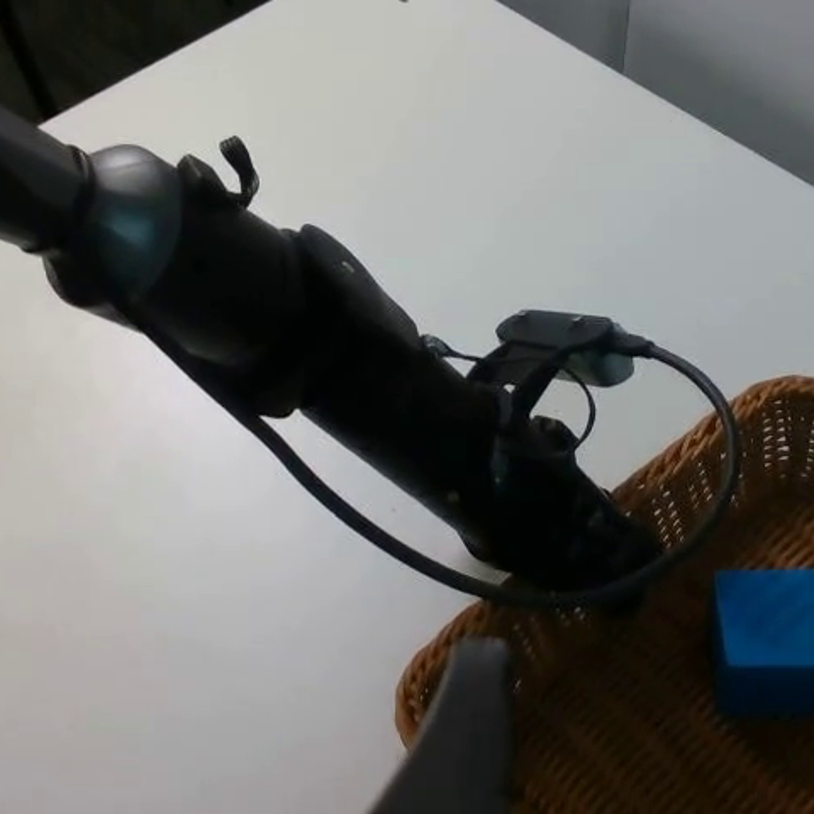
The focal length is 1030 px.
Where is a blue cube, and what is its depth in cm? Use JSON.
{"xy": [777, 652], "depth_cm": 46.5}
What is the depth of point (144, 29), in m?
2.164
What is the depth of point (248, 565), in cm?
57.2
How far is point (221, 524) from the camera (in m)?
0.587
